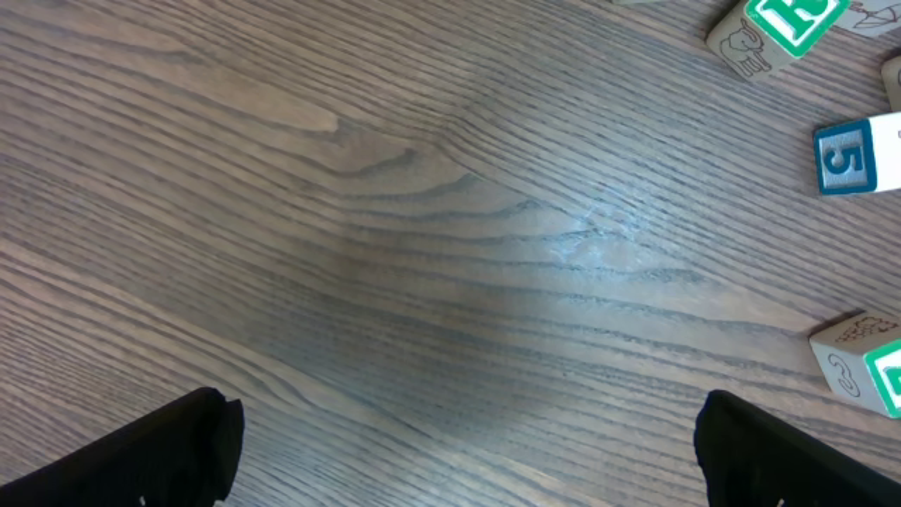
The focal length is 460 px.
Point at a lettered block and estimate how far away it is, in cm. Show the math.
Location: (859, 345)
Opposite edges: (855, 317), (855, 402)
Size in the image = 402 - 317 = 85 px
Actual size ≈ 3.8 cm
Distance = focal length × actual size / size in the image = 460 × 3.8 / 85 = 20.6 cm
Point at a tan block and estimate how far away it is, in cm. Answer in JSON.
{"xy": [752, 54], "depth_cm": 19.2}
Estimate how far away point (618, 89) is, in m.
0.21
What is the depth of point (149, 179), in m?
0.22
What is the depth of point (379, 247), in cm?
22.0
